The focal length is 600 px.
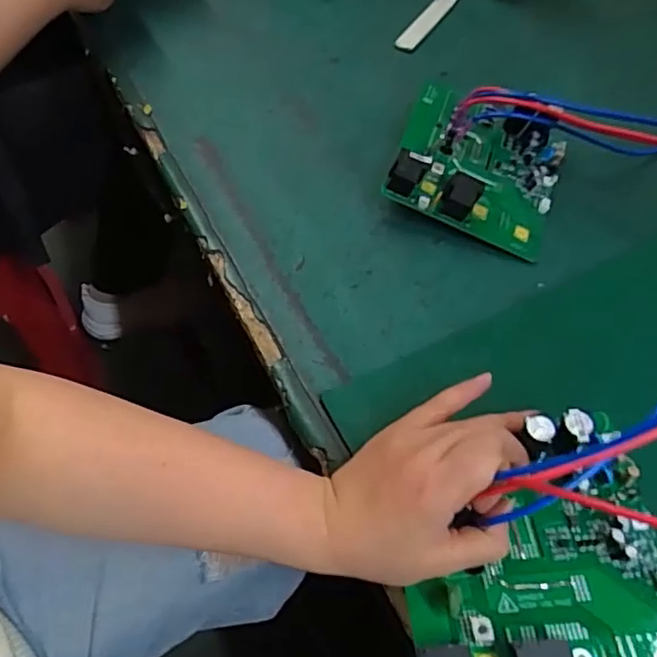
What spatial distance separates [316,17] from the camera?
0.656 metres

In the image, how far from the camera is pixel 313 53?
0.631m

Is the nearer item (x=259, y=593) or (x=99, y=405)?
(x=99, y=405)

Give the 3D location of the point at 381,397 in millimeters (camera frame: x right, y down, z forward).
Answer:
(35, 47, 430)

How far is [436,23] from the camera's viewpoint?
67.1cm

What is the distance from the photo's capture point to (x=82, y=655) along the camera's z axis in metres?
0.423

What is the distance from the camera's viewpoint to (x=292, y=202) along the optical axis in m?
0.526

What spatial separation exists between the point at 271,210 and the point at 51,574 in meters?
0.331

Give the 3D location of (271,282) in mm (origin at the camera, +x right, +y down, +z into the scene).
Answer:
(-47, -36, 470)

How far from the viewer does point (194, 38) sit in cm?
61.5

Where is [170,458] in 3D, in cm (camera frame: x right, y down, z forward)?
(-8.9, 7.2, 32.8)

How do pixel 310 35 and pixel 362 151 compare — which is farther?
pixel 310 35

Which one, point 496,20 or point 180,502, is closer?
point 180,502

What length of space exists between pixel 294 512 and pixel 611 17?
2.039ft

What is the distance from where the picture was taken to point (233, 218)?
1.670 feet

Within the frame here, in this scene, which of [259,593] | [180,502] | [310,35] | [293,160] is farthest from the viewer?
[310,35]

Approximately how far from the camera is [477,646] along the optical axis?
348 millimetres

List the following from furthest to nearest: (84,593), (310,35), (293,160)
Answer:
(310,35) > (293,160) > (84,593)

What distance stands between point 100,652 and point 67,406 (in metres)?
0.224

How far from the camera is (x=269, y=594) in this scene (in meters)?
0.493

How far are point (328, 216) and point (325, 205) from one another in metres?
0.013

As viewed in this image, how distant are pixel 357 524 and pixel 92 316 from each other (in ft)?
2.495

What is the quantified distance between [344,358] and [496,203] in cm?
20.1
